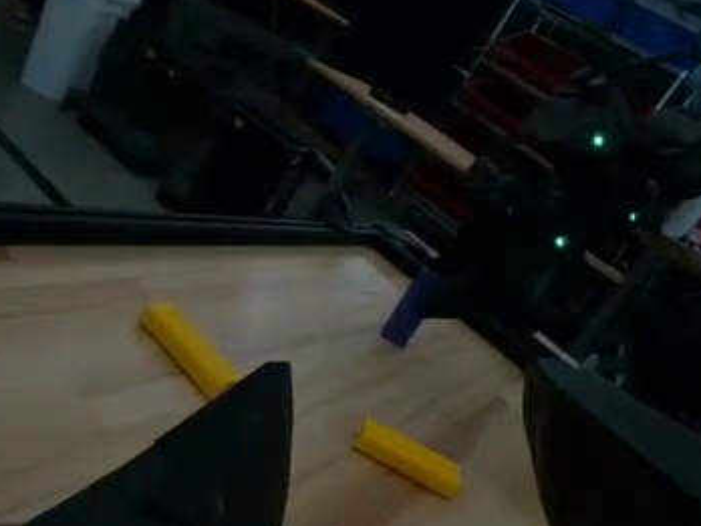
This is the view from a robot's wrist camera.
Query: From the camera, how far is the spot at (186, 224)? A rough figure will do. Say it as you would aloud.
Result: fifty-four centimetres
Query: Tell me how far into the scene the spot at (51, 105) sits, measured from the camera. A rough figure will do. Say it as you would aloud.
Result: three hundred seven centimetres
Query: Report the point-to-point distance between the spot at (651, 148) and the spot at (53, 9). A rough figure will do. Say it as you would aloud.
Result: three hundred seventeen centimetres
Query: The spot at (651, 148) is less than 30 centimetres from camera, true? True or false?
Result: false
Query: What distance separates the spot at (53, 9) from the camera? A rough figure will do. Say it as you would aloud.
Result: three hundred one centimetres
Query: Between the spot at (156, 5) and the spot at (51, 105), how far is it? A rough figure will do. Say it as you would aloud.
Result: eighty-six centimetres
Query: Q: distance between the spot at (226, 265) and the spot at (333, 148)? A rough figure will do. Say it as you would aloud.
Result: three hundred forty-eight centimetres
